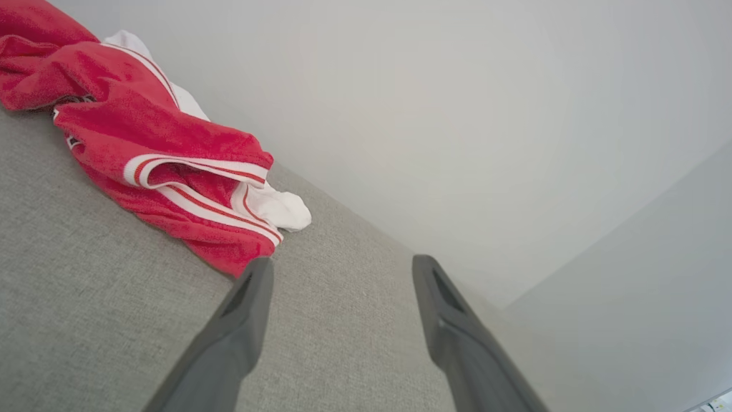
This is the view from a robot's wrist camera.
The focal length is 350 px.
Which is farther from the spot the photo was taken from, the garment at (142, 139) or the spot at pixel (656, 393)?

The spot at pixel (656, 393).

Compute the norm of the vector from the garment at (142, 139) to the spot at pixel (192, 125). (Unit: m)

About 0.035 m.

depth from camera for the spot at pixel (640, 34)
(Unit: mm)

About 539 mm.

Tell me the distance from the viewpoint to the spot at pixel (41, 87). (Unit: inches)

About 8.4 in.

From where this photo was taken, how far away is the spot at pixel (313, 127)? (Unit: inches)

About 23.4 in.

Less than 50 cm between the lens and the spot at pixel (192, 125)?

Yes.

